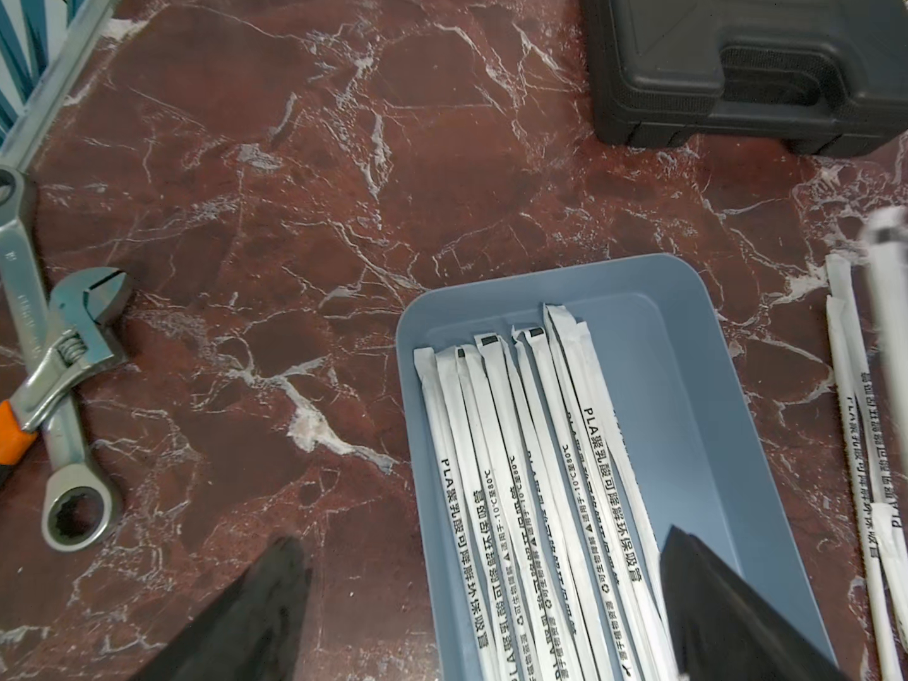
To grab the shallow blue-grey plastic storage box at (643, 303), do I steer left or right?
To center on the shallow blue-grey plastic storage box at (643, 303), the arm must translate right.
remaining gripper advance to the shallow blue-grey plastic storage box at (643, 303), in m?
The fingertips would come level with the shallow blue-grey plastic storage box at (643, 303) after a forward move of 0.200 m.
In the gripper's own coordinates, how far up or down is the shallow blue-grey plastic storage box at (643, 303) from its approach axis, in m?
The up/down offset of the shallow blue-grey plastic storage box at (643, 303) from the tool axis, in the gripper's frame, is 0.038 m down.
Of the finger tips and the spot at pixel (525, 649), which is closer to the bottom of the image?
The spot at pixel (525, 649) is nearer the bottom of the image than the finger tips.
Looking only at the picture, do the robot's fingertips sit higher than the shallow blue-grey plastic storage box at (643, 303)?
No.
